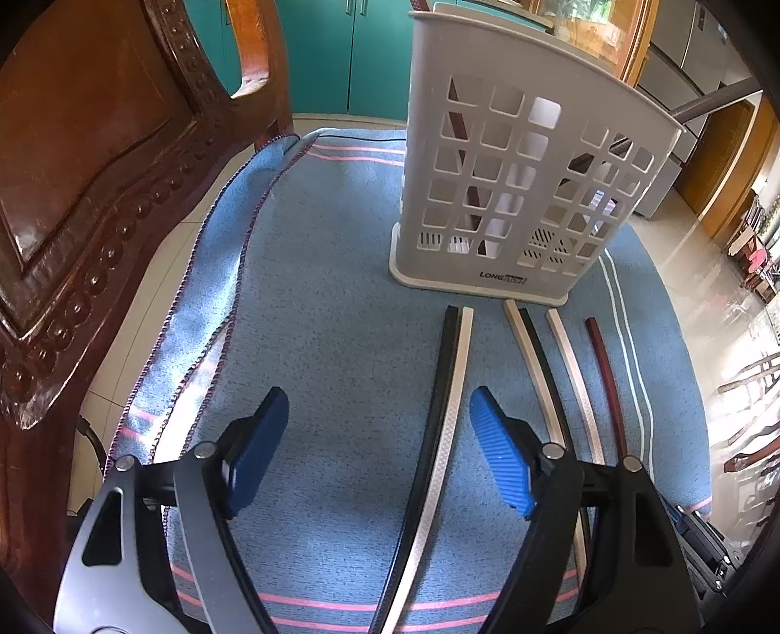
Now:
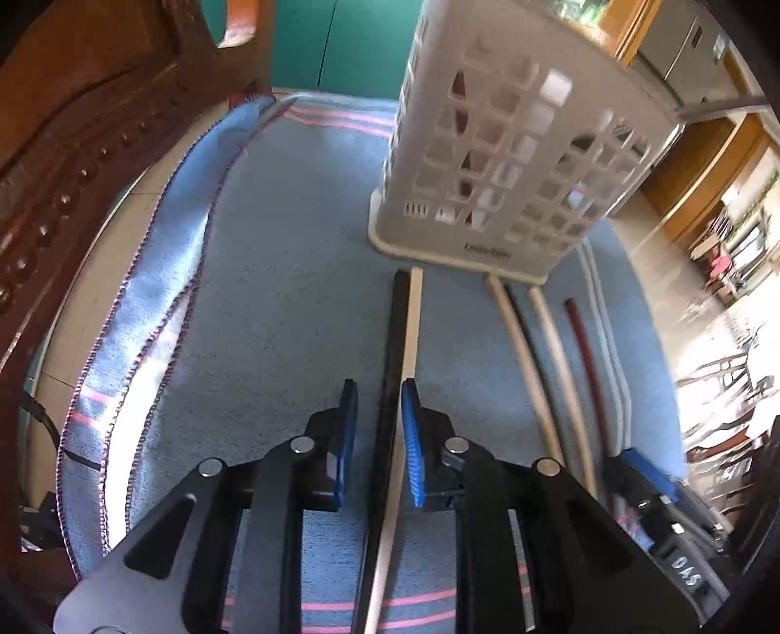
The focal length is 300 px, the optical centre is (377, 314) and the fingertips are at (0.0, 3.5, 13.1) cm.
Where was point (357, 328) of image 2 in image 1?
[378, 358]
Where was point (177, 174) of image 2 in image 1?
[211, 217]
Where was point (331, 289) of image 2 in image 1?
[354, 322]
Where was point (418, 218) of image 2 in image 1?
[432, 250]
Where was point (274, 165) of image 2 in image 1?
[300, 204]
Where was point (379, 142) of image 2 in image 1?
[399, 173]
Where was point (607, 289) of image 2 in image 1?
[629, 303]
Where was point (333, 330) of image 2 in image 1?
[357, 360]
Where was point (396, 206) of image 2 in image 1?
[410, 241]
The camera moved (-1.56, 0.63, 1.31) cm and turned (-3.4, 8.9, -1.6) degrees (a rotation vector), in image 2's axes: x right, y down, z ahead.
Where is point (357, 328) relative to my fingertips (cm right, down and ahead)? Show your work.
Match in image 1: (378, 358)
Lens distortion: small
With the camera's turn undone = (378, 358) rotated by (3.4, -8.9, 1.6) degrees = (330, 340)
Parallax in x = 330 - 357 = -27 px
Pixels from centre = 330 - 377 = -47 px
Depth = (focal length * move right - pixels from centre * move ahead) / parallax = (300 * (-1.56) - (-47) * 1.31) / (-27) = (-468 - (-61.57)) / (-27) = -406.43 / (-27) = 15.1 cm
Right of the camera = (x - centre x) * depth / focal length = (357 - 377) * 15.1 / 300 = -1.0 cm
Down from the camera = (y - centre y) * depth / focal length = (328 - 314) * 15.1 / 300 = 0.7 cm
Offset = (right, down, depth) - fingertips = (-1.0, 0.7, 15.1) - (0.0, 3.5, 13.1) = (-1.0, -2.8, 2.0) cm
Would the fingertips close on that exact spot? no
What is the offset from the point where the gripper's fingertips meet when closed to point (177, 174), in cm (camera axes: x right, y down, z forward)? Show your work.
Match in image 1: (211, 217)
Lens distortion: too large to triangulate
Depth ~ 14.7 cm
Right of the camera ~ -13.0 cm
Down from the camera ~ -9.1 cm
Offset = (right, down, depth) - fingertips = (-13.0, -9.1, 14.7) - (0.0, 3.5, 13.1) = (-13.0, -12.6, 1.6) cm
Would the fingertips close on that exact spot? no
